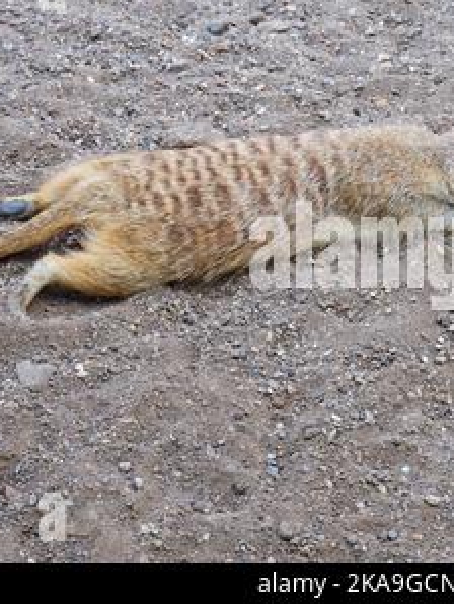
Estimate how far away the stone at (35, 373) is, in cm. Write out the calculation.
Opposite edges: (15, 369), (54, 369)
True size ≈ 7.3 cm
Size in the image = 54 − 15 = 39 px
Focal length ≈ 1250 px
Depth = focal length × true size / size in the image = 1250 × 7.3 / 39 = 234.0 cm
